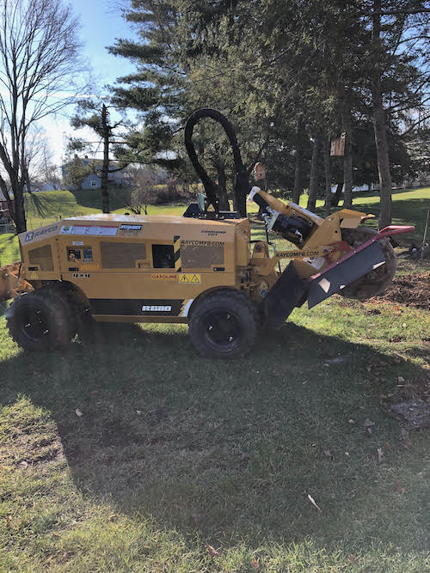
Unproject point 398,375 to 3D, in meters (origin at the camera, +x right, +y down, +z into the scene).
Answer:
(2.06, 1.00, 4.58)

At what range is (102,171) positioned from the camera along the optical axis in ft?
74.3

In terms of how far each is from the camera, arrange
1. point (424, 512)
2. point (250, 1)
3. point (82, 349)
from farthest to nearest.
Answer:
point (250, 1)
point (82, 349)
point (424, 512)

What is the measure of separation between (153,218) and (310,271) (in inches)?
89.0

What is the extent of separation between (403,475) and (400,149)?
73.2ft

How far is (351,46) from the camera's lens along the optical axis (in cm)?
723

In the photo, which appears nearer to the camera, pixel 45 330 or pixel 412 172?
pixel 45 330

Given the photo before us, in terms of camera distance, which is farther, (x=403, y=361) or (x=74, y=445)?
(x=403, y=361)

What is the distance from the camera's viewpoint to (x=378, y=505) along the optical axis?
2891 millimetres

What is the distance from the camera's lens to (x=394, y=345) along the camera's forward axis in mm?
5441

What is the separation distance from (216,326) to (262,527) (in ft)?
9.01

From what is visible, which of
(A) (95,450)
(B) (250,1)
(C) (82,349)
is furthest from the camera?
(B) (250,1)

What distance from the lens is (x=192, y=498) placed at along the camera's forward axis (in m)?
3.04

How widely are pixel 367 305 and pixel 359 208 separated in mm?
20864

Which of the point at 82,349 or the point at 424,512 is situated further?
the point at 82,349

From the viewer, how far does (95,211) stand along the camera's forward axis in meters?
44.2

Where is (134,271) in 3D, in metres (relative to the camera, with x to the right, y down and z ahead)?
(-1.04, -0.20, 5.27)

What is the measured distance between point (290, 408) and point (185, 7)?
38.2 ft

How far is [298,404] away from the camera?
13.8 feet

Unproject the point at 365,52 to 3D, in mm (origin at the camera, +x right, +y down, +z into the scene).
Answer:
(2640, -4115, 7180)

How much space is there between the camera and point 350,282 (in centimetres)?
479

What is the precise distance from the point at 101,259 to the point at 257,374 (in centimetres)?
246

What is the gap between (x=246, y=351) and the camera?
5.23 meters
